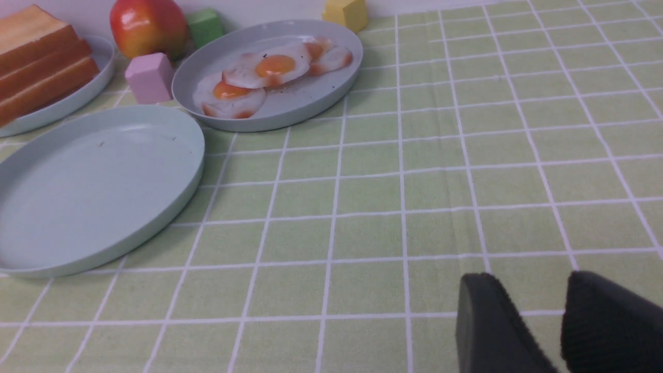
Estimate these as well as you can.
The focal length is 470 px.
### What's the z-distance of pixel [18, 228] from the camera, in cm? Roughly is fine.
about 38 centimeters

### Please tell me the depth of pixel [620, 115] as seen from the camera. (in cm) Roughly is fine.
about 40 centimeters

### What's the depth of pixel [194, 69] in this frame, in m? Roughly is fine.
about 0.53 meters

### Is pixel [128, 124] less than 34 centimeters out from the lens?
nope

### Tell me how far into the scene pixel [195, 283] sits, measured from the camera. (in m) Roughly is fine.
about 0.32 meters

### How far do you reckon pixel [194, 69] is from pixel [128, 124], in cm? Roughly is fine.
about 10 centimeters

